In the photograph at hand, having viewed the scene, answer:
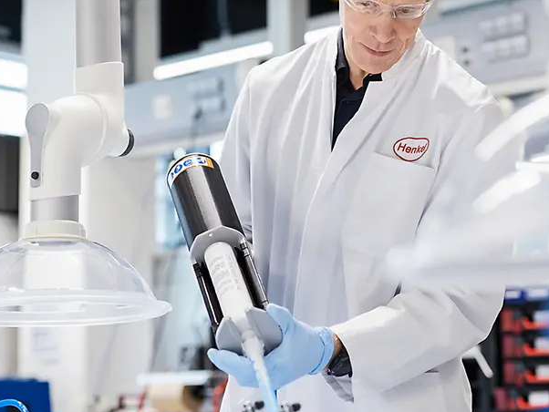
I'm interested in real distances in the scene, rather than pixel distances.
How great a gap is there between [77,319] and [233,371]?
194mm

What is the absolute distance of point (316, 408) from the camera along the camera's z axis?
163 cm

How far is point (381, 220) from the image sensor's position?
1611mm

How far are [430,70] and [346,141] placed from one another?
19 centimetres

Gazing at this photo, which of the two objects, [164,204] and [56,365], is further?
[164,204]

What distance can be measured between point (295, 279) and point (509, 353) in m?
2.10

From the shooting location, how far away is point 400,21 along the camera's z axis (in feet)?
5.06

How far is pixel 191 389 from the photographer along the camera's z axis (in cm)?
438

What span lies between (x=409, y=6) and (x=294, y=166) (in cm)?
34

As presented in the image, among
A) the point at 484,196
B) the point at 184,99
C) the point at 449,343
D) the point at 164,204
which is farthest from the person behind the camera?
the point at 164,204

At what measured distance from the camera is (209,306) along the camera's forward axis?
1186mm

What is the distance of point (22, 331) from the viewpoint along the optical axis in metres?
5.30

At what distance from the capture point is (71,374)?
4.91m

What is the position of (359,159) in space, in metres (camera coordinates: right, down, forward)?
(0.13, -0.07, 1.65)

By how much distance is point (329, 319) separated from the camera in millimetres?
1655

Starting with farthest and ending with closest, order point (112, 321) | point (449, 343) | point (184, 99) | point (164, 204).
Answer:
point (164, 204)
point (184, 99)
point (449, 343)
point (112, 321)

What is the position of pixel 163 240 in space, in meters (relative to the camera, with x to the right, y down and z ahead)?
(-0.71, 0.22, 7.03)

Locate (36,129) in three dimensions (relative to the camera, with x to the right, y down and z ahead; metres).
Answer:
(-0.26, -0.08, 1.21)

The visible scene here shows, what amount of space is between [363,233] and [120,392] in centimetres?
356

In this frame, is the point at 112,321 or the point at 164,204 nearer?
the point at 112,321

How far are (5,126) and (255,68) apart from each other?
24.3 ft

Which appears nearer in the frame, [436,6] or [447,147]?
[447,147]

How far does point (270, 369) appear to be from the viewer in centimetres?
122
